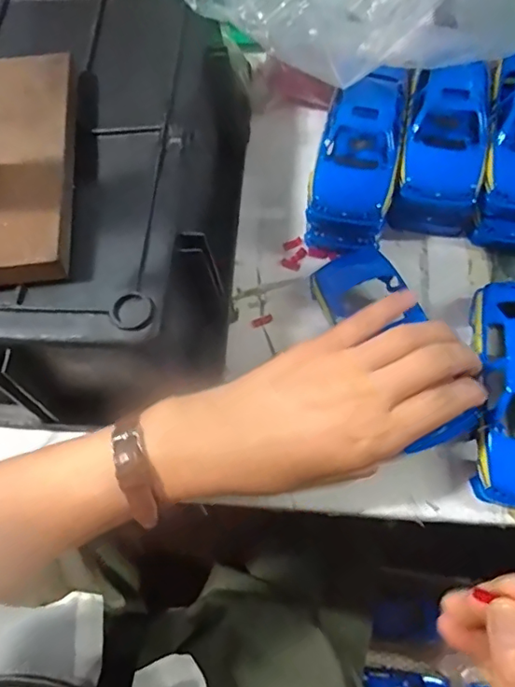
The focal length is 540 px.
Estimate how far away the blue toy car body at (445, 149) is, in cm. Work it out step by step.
Edges: (461, 64), (429, 234)
Physical span ≈ 11.3 cm
Span in the image = √((461 − 429)² + (234 − 64)²) = 173 px
Distance = focal length × physical span / span in the image = 540 × 11.3 / 173 = 35.3 cm
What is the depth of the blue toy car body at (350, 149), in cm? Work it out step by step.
Edges: (379, 67), (342, 253)
Physical span ≈ 12.3 cm
Span in the image = √((379 − 342)² + (253 − 67)²) = 190 px
Distance = focal length × physical span / span in the image = 540 × 12.3 / 190 = 35.0 cm
